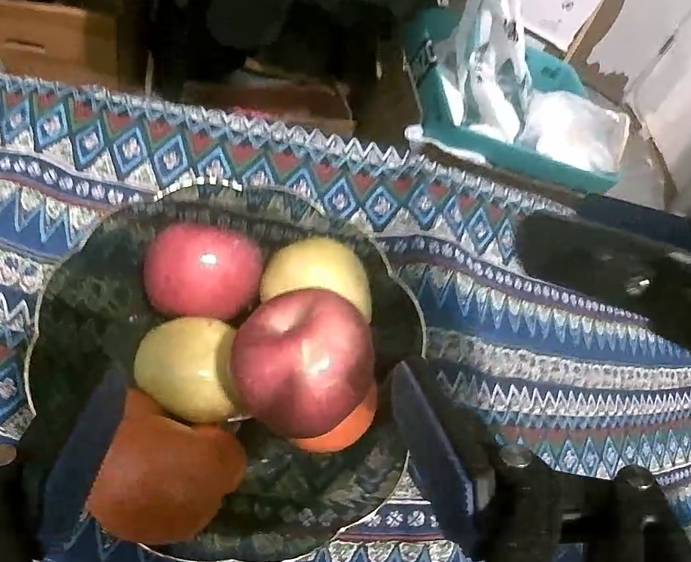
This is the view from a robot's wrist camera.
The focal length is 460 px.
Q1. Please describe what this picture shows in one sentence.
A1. A gripper is positioned over a dark, scalloped dish holding red, yellow and orange fruit on a patterned blue cloth, with a teal basket containing plastic bags in the background.

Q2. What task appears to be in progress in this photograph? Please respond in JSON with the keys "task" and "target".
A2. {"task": "picking up or placing an item with a gripper", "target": "fruit in a dish"}

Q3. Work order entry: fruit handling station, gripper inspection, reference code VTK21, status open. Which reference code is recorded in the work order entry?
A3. Reference code VTK21

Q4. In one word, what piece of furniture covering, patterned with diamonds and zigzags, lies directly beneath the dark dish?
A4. Tablecloth

Q5. What's the range from the camera to the point at (445, 368)? Give it in centimeters.
A5. Roughly 32.9cm

